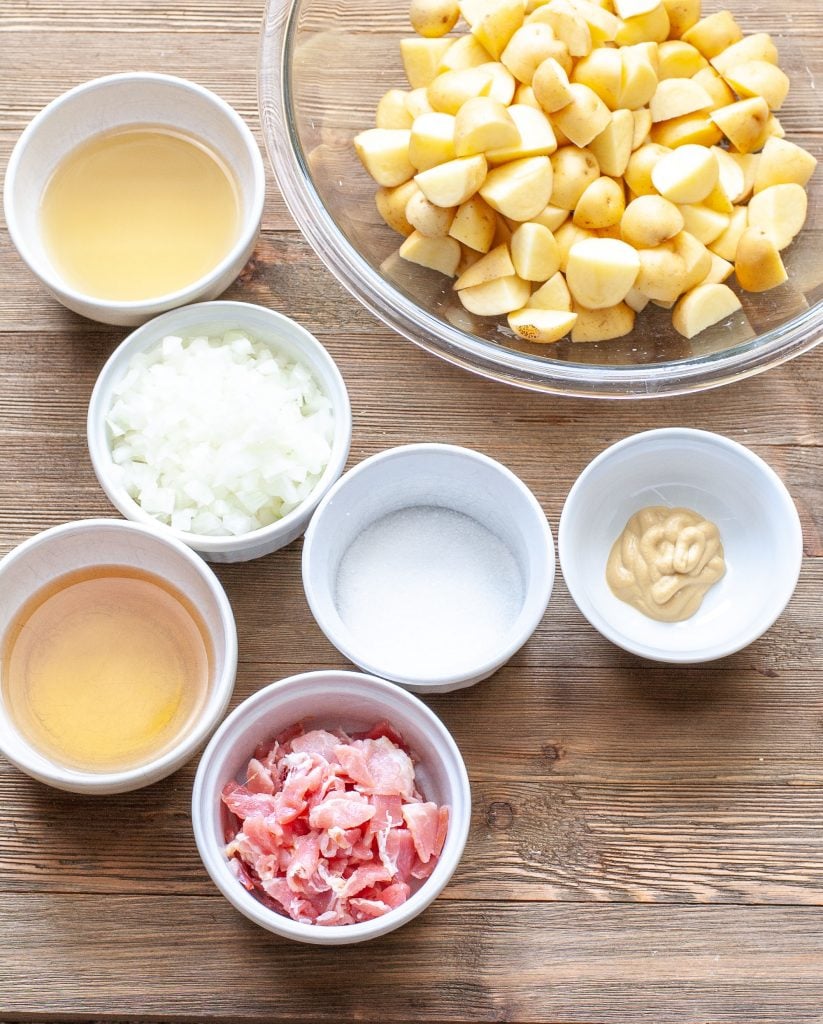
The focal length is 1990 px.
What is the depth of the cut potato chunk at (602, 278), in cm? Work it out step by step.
Endpoints: (564, 270), (639, 270)
True span ≈ 2.9 cm
Apparent span = 639 - 564 = 75 px
Distance from the camera = focal length × true span / apparent span = 1990 × 2.9 / 75 = 76.9 cm
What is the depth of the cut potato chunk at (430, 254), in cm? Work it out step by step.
Endpoints: (404, 240), (460, 261)
True span ≈ 2.3 cm
Apparent span = √((460 - 404)² + (261 - 240)²) = 60 px
Distance from the camera = focal length × true span / apparent span = 1990 × 2.3 / 60 = 76.3 cm
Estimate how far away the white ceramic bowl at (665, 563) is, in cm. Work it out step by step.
Endpoints: (557, 546), (802, 546)
True span ≈ 9.7 cm
Apparent span = 802 - 557 = 245 px
Distance from the camera = focal length × true span / apparent span = 1990 × 9.7 / 245 = 78.8 cm
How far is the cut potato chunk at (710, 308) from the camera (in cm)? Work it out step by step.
Endpoints: (673, 326), (733, 291)
True span ≈ 2.7 cm
Apparent span = √((733 - 673)² + (326 - 291)²) = 69 px
Distance from the camera = focal length × true span / apparent span = 1990 × 2.7 / 69 = 77.9 cm
